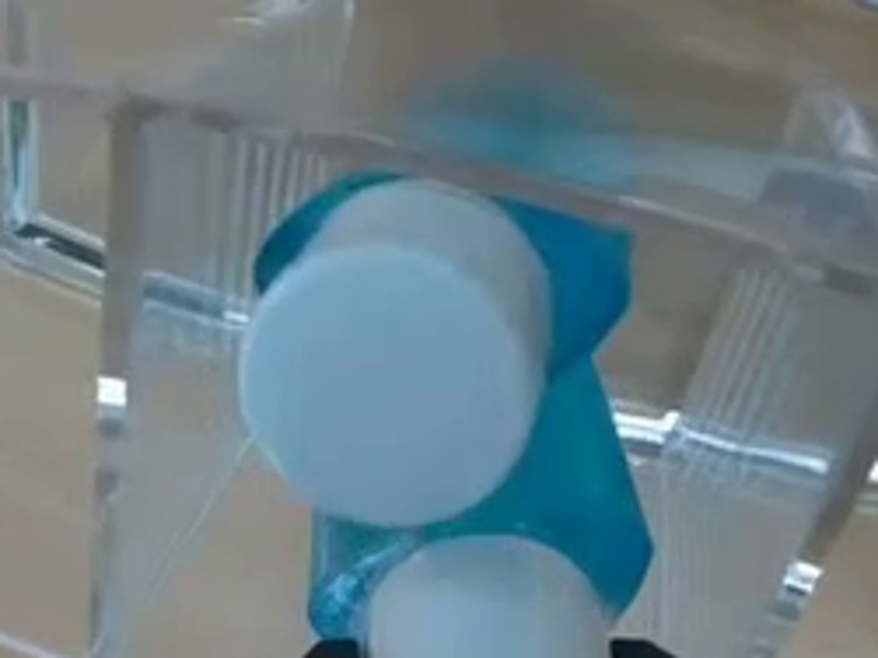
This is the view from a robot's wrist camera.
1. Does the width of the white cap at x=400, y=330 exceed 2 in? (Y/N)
N
